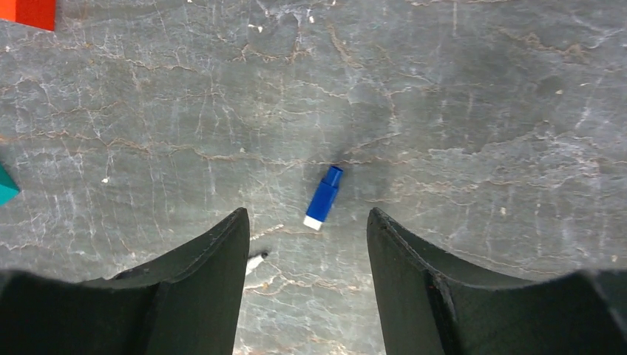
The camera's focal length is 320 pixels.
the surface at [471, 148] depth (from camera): 19 cm
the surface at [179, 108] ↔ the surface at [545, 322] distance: 21 cm
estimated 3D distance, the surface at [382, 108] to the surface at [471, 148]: 6 cm
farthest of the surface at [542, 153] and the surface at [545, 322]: The surface at [542, 153]
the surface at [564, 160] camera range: 19 cm
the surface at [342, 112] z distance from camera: 20 cm
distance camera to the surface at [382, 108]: 19 cm
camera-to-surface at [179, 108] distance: 21 cm
